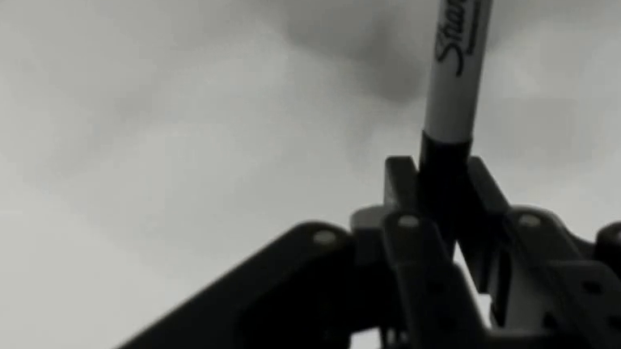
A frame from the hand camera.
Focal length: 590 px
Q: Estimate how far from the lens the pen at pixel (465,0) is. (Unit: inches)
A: About 5.2 inches from the camera.
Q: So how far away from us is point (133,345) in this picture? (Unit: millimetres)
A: Point (133,345) sits about 94 millimetres away.
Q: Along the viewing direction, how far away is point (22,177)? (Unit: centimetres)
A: The camera is 24.5 centimetres from point (22,177).
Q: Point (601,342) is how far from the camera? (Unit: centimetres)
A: Estimated at 8.5 centimetres.
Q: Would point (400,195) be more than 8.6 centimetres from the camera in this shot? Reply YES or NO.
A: YES.
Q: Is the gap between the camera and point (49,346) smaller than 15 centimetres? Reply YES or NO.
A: NO.
